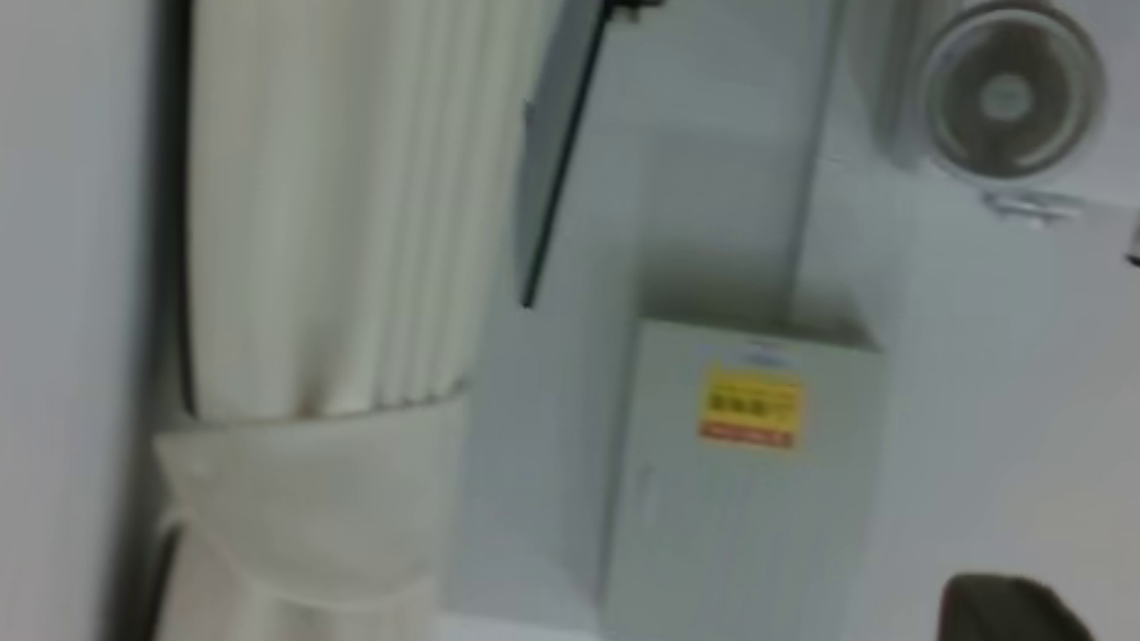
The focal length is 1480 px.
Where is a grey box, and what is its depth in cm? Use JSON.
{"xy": [747, 490], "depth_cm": 340.7}
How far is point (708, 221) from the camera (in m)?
3.40
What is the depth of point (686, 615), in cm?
345.0
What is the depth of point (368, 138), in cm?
70.6
